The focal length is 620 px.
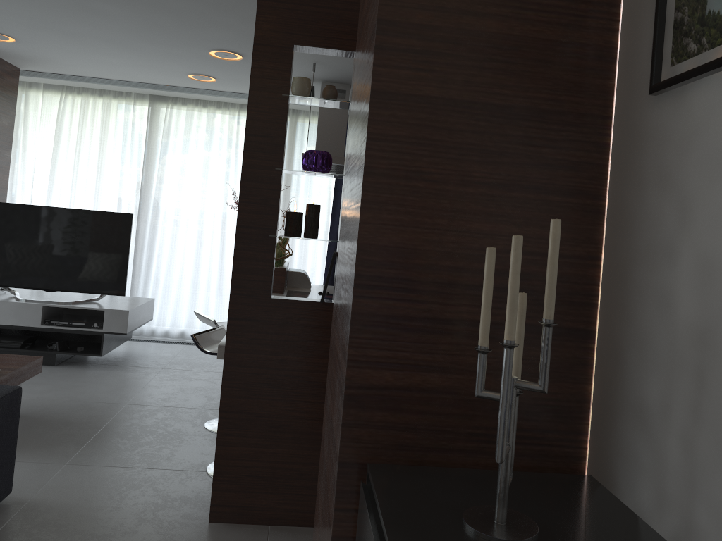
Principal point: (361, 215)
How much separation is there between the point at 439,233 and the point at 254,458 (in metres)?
2.01

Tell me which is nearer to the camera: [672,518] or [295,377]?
[672,518]

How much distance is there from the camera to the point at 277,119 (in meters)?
2.73

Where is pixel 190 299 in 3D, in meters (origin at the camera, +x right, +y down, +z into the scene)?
(-1.81, 0.90, 6.61)

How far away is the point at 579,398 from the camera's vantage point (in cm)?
109

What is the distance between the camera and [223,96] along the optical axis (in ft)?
20.6

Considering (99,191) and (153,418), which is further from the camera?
(99,191)

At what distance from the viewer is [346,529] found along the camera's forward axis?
105cm

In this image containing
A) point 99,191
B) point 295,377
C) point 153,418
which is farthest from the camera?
point 99,191

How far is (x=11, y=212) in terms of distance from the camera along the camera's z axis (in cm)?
519

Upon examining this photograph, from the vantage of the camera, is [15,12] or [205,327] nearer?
[15,12]

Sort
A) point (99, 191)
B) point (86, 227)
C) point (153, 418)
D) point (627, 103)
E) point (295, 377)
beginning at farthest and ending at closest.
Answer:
point (99, 191) > point (86, 227) > point (153, 418) > point (295, 377) > point (627, 103)

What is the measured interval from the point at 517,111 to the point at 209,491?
103 inches

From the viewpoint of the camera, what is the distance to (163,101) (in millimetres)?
6631

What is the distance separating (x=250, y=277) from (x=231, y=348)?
315mm

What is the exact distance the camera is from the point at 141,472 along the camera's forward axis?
313 cm

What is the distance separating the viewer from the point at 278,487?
2.70 meters

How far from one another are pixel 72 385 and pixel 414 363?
13.9ft

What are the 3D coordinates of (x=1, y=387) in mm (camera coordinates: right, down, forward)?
(-1536, 740, 2663)

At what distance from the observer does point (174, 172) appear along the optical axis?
664 cm

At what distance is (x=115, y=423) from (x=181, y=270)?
2.89 m

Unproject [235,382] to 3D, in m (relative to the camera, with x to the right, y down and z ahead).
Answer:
(-0.54, 0.72, 2.69)

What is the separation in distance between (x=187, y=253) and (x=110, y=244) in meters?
1.39
